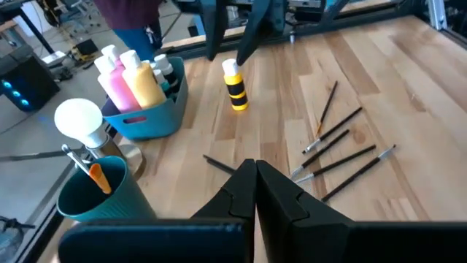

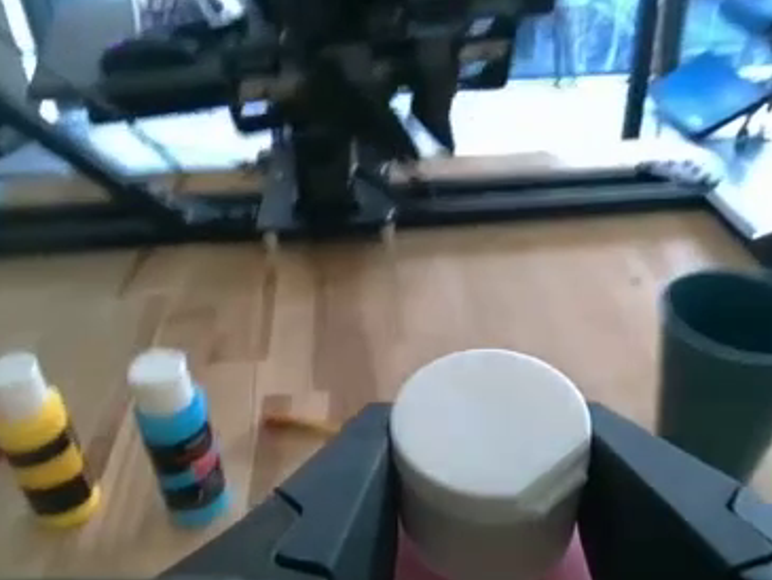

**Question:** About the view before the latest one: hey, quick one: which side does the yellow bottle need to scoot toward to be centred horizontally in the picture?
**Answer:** Right

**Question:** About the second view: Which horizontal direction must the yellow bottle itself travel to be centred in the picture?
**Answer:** Right

